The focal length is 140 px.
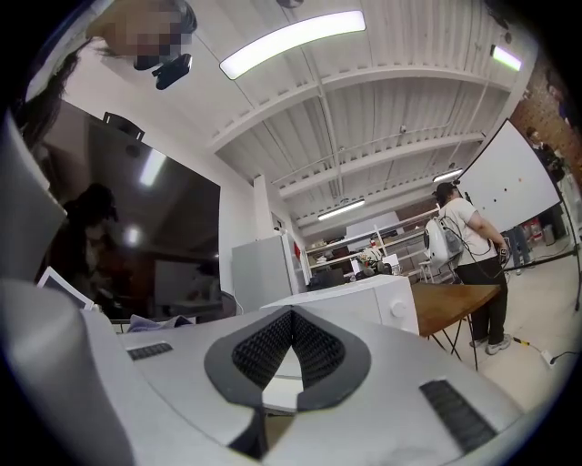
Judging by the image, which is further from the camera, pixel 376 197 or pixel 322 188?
pixel 376 197

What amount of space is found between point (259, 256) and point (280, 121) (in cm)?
166.0

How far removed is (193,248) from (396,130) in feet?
10.152

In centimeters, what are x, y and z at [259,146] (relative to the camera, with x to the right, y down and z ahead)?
(-47.3, -124.8, 173.7)

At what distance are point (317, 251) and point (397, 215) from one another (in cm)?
297.4

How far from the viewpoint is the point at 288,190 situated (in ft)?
8.669

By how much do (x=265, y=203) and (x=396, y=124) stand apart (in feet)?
8.324

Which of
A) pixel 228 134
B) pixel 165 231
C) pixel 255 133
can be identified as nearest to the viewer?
pixel 165 231

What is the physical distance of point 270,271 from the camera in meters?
1.057

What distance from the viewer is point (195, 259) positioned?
0.516 m

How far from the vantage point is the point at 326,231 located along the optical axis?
420.2 centimetres

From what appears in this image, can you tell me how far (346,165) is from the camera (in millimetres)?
2320

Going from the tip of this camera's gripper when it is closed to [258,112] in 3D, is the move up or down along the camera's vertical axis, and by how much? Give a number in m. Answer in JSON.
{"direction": "up", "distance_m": 1.341}

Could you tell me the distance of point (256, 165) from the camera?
2042 millimetres

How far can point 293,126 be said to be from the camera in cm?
156.5

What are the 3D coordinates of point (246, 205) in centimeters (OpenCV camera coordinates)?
(-64.6, -39.6, 185.3)

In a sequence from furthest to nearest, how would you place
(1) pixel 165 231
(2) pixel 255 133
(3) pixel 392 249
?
(3) pixel 392 249
(2) pixel 255 133
(1) pixel 165 231

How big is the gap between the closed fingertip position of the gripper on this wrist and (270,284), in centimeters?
99.7

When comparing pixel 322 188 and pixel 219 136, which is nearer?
pixel 219 136

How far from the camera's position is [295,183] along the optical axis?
262.3cm

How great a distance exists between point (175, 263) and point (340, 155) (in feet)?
8.591

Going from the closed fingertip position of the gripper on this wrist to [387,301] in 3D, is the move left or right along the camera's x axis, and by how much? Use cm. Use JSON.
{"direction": "right", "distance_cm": 24.5}

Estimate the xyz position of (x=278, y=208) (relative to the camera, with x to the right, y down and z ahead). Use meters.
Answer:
(-0.247, -0.430, 2.375)

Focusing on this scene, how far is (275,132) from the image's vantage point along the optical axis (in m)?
1.587

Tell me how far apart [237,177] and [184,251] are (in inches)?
65.29

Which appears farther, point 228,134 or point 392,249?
point 392,249

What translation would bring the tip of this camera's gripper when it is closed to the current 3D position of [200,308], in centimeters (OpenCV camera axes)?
(-37.6, 25.8, 35.8)
